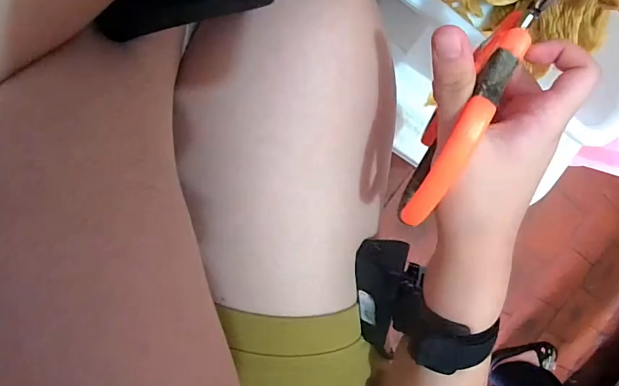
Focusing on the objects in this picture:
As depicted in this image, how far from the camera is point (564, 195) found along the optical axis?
87.0 centimetres

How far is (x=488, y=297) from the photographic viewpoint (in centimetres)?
22.2

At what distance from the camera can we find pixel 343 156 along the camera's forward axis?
0.237 metres

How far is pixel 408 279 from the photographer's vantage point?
261 mm

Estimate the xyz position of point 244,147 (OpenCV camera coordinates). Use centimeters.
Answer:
(-3.4, -2.3, 22.7)

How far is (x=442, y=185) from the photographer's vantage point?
19.2 cm

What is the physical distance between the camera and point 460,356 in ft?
0.761

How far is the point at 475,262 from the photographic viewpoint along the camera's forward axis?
21.5 cm

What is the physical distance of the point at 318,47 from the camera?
21.4cm

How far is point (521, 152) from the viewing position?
19.4 centimetres
